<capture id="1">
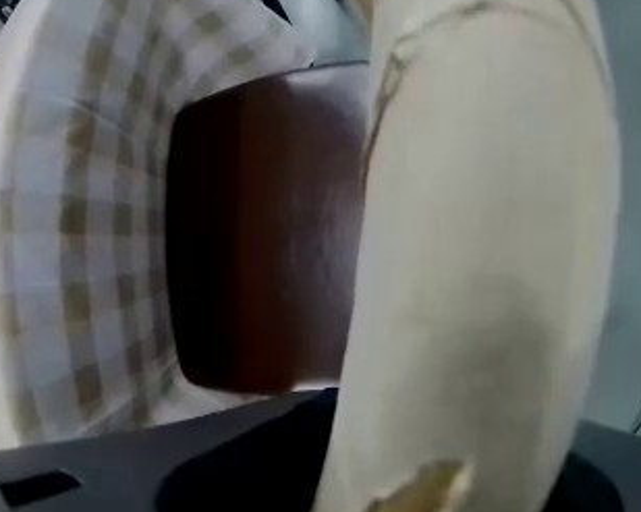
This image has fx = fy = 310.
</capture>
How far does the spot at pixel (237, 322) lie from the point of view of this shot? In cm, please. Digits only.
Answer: 35.7
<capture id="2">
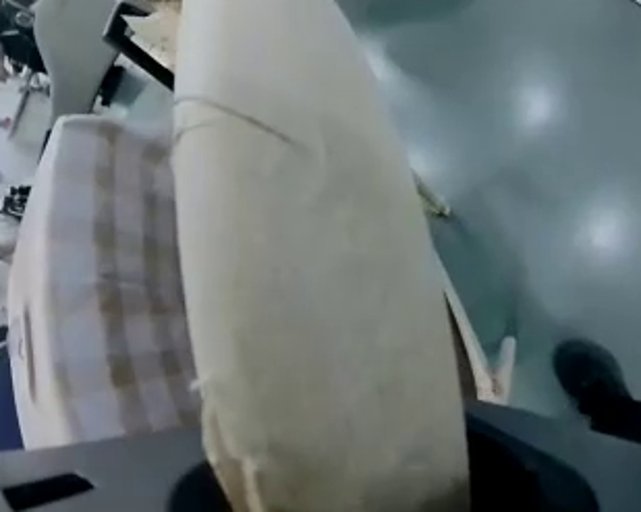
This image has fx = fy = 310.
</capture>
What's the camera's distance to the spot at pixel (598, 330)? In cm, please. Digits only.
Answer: 46.7
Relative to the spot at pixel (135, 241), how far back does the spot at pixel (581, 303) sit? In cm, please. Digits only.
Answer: 13.7
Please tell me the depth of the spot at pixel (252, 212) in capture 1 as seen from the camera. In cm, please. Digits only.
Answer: 35.4
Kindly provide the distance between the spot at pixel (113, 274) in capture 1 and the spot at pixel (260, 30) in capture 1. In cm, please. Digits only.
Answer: 37.1
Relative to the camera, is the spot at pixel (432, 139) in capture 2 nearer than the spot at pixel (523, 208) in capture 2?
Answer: no
